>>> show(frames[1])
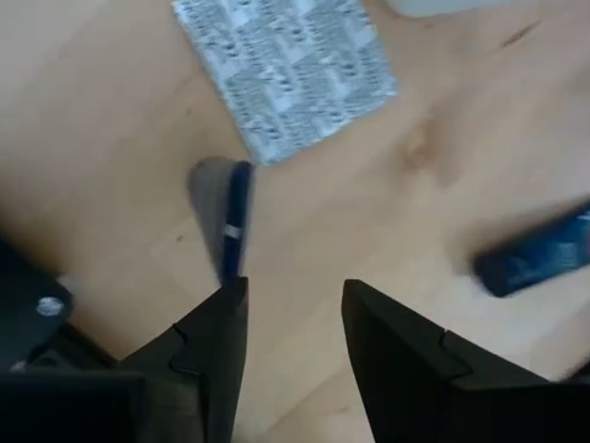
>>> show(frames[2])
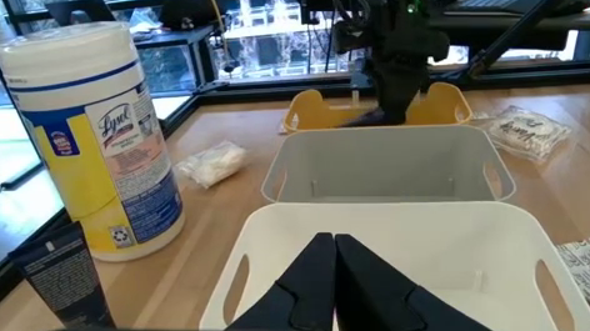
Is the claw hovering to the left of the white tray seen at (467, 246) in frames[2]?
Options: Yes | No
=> Yes
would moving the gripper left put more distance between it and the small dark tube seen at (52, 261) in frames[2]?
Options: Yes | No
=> No
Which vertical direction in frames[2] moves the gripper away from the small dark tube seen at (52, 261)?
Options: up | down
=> up
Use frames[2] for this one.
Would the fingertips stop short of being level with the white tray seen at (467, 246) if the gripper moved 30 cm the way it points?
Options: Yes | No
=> No
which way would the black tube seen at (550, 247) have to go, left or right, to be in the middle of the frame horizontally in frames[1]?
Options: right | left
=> left
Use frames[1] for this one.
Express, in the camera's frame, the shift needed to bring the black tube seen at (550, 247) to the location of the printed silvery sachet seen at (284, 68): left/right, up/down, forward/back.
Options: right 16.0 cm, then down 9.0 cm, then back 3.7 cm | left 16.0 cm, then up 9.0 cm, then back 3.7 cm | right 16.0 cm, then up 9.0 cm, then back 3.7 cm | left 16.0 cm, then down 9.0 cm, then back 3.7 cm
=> left 16.0 cm, then up 9.0 cm, then back 3.7 cm
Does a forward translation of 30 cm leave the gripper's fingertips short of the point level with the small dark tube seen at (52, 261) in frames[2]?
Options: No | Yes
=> No
